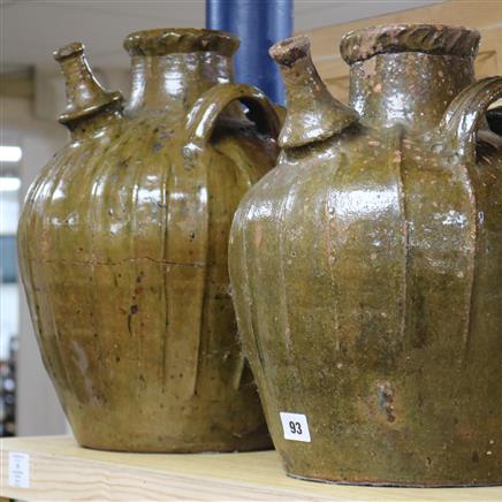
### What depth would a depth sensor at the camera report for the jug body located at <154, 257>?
1.53 metres.

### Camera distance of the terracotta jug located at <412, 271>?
1.29 metres.

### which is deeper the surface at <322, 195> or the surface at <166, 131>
The surface at <166, 131>.

